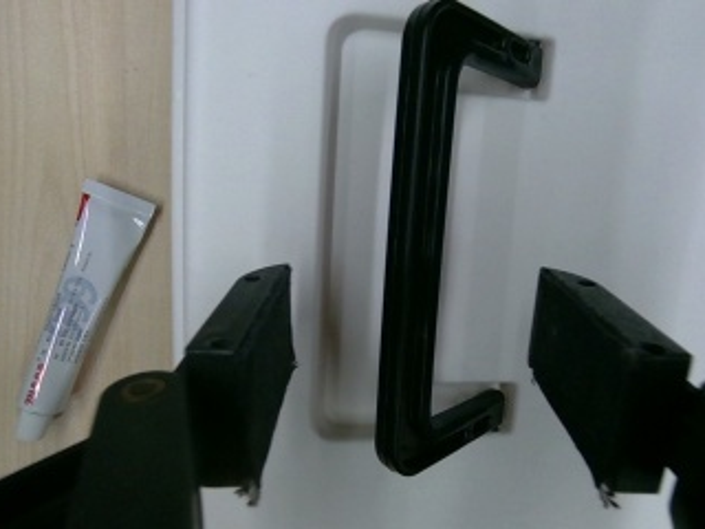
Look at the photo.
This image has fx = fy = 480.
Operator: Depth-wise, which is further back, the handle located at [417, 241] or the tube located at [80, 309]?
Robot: The tube lies farther out.
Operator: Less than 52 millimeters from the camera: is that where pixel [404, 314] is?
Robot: no
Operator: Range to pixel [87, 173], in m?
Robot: I'd say 0.245 meters.
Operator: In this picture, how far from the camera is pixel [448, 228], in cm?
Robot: It's 13.1 centimeters away.
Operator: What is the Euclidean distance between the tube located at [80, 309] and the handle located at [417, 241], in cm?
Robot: ~21.4 centimeters
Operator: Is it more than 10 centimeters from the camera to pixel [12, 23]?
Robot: yes
